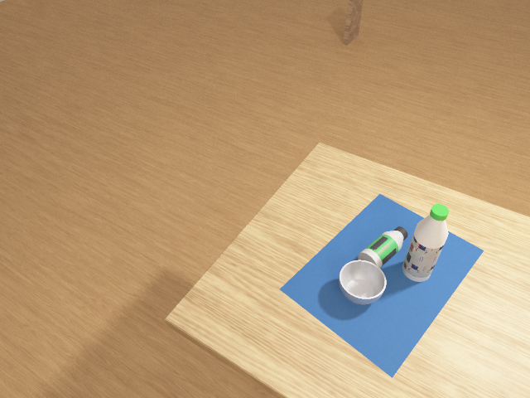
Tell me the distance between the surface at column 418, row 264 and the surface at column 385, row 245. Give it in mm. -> 75 mm
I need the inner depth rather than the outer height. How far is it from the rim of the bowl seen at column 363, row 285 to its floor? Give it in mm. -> 41 mm
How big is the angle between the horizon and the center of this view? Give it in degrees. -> 45°
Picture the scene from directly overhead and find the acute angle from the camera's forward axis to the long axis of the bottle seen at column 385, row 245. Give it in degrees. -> 50°
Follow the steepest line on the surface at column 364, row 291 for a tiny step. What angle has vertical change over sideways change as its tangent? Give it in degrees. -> 0°
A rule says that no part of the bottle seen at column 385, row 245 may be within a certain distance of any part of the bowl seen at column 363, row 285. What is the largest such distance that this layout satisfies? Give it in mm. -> 9 mm
